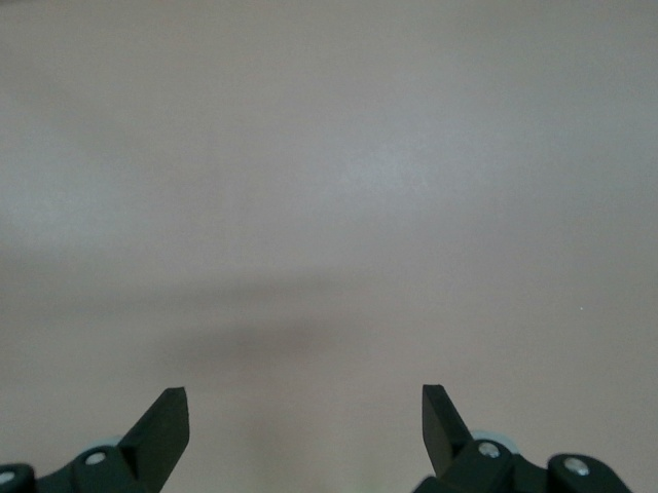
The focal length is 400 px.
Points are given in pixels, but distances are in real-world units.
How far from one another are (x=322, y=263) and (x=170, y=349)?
0.299m

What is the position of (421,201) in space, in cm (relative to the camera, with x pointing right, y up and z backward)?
(14.3, 7.4, -63.7)

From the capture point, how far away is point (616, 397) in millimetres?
661

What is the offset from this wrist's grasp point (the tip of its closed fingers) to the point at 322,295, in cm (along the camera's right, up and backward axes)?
(-0.4, -1.8, -49.3)

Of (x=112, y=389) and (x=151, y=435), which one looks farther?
(x=112, y=389)

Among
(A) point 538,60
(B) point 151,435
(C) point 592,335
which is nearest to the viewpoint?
(B) point 151,435

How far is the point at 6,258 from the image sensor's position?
2.179 feet

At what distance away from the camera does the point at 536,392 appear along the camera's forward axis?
2.177 ft

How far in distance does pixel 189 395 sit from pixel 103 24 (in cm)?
62.2

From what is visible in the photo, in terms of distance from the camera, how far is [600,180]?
625mm

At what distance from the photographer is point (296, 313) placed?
661 mm

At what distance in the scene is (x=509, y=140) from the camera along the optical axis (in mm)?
623

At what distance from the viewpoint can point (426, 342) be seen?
0.660 metres

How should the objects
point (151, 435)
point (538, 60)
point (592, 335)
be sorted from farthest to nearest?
point (592, 335) > point (538, 60) > point (151, 435)

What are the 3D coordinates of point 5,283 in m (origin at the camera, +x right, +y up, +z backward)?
(-0.553, -0.061, -0.669)

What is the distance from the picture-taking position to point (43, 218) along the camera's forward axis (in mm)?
656

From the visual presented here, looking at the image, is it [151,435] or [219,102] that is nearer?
[151,435]

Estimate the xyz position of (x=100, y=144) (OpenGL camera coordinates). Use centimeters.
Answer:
(-37.6, 16.9, -64.2)

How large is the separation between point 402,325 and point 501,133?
34.5 centimetres

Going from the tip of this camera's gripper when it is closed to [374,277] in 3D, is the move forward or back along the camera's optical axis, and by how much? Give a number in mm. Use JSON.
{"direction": "forward", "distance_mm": 488}

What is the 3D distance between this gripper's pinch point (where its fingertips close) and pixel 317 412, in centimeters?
55.9

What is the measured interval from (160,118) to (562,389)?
2.621 ft

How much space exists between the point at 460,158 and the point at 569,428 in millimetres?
493

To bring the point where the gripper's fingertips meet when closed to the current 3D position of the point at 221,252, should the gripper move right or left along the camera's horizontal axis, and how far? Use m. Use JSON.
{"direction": "left", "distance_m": 0.170}

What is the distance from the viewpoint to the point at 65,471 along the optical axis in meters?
0.100

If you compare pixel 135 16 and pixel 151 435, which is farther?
pixel 135 16

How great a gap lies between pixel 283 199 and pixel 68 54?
41.3 cm
